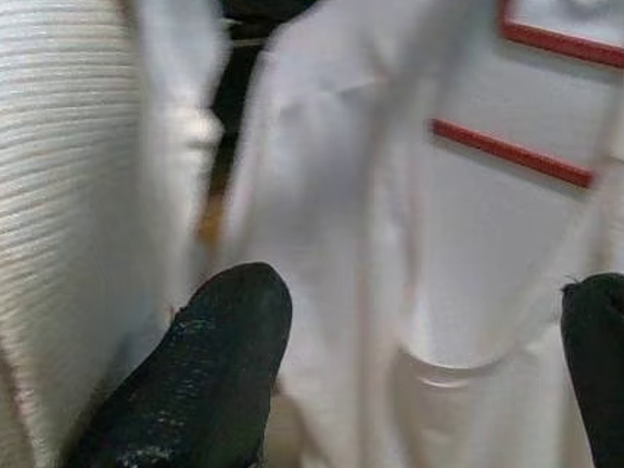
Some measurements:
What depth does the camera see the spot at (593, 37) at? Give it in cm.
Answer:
27.0
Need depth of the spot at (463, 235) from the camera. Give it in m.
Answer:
0.344
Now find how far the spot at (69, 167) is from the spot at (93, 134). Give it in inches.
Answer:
0.2
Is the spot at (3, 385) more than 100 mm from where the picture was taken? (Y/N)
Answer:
N
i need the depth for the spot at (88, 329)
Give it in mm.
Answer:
81
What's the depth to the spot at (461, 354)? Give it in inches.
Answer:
13.7
